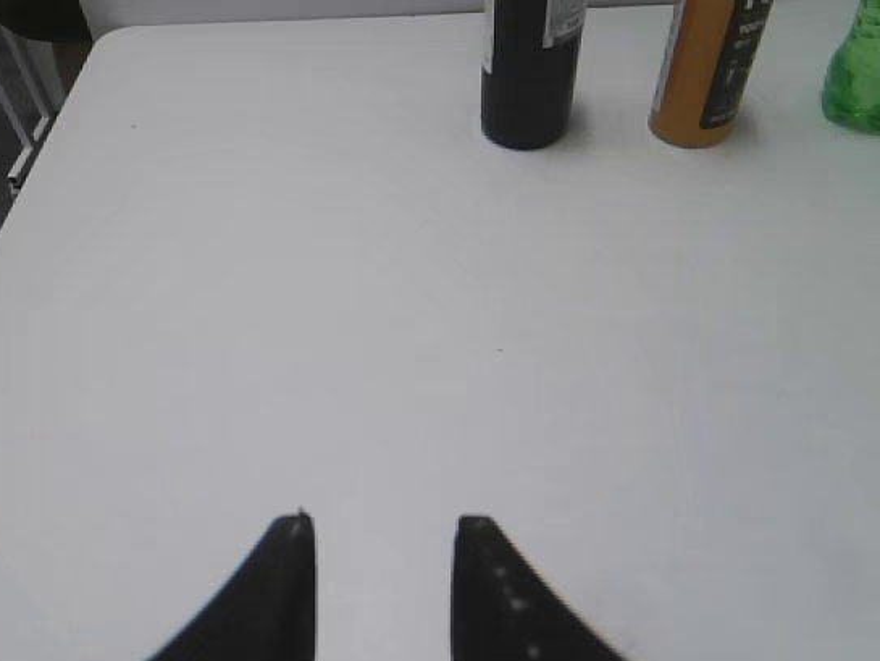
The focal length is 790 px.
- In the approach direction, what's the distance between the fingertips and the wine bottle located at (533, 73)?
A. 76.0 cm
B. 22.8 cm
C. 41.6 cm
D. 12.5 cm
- C
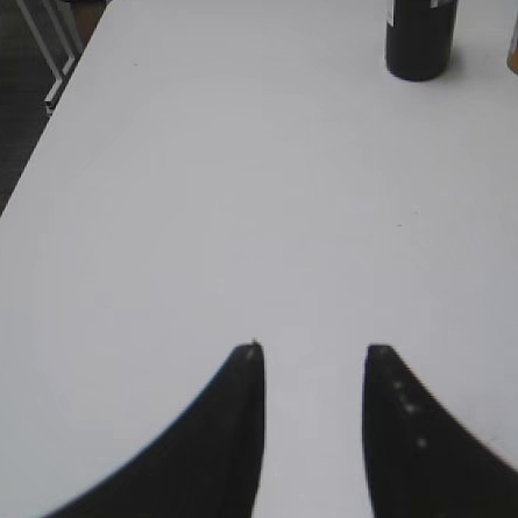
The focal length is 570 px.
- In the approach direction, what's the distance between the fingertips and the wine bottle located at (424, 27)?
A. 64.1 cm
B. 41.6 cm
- B
